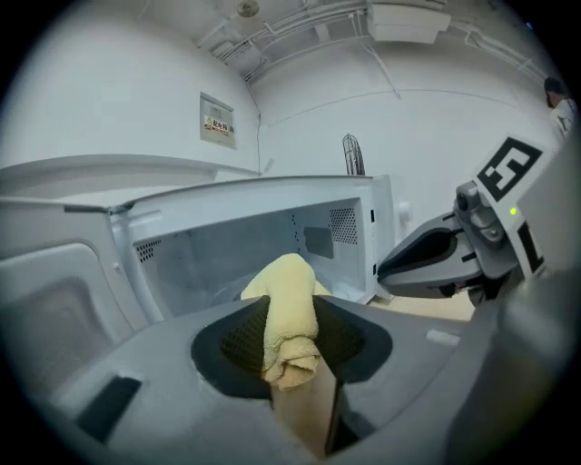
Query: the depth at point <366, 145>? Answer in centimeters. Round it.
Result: 116 cm
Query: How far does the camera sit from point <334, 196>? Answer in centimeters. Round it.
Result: 17 cm
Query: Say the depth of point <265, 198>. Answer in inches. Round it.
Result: 5 in
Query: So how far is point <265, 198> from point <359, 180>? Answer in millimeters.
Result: 155 mm
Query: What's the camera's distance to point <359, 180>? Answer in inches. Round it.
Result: 8 in
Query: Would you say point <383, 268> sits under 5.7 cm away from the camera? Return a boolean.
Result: false
